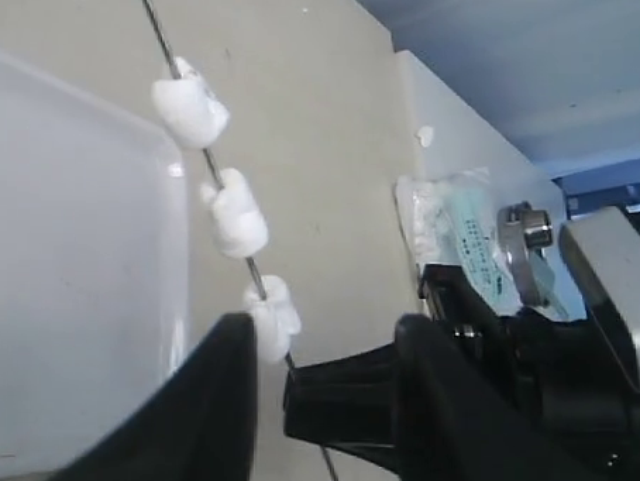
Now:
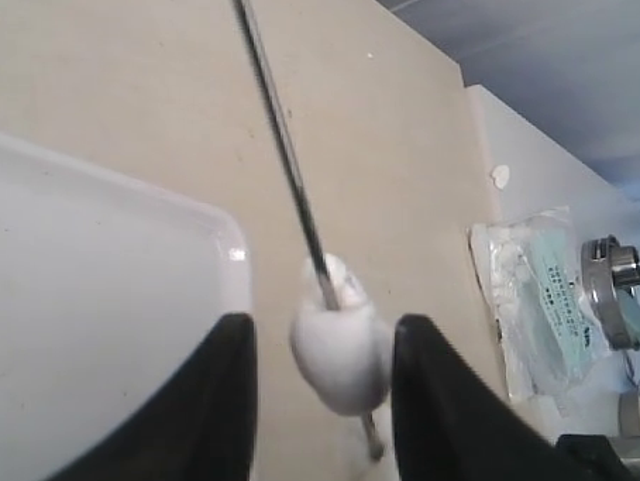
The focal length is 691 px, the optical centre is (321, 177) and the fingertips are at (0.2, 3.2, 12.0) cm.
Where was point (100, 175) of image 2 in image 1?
[46, 80]
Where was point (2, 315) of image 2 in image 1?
out of view
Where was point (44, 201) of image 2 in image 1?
out of view
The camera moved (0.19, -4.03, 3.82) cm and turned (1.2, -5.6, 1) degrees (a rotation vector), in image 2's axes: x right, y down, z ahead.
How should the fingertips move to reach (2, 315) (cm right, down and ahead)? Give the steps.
In image 1: out of view, so can't triangulate
Depth by eye ≈ 29.4 cm
Right of the camera ≈ -13.4 cm
Down from the camera ≈ 5.8 cm
Offset = (right, down, depth) - fingertips = (-13.4, 5.8, 29.4) - (0.2, 3.2, 12.0) = (-13.6, 2.6, 17.4) cm
Would closing now pinch that exact spot? no
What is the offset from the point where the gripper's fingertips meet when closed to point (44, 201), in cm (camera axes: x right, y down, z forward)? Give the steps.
In image 1: out of view, so can't triangulate
Depth by eye ≈ 32.7 cm
Right of the camera = (x - centre x) · depth / focal length = (44 - 321) · 32.7 / 691 = -13.1 cm
Down from the camera = (y - centre y) · depth / focal length = (201 - 177) · 32.7 / 691 = 1.1 cm
Offset = (right, down, depth) - fingertips = (-13.1, 1.1, 32.7) - (0.2, 3.2, 12.0) = (-13.3, -2.1, 20.7) cm
Would closing now pinch that exact spot? no
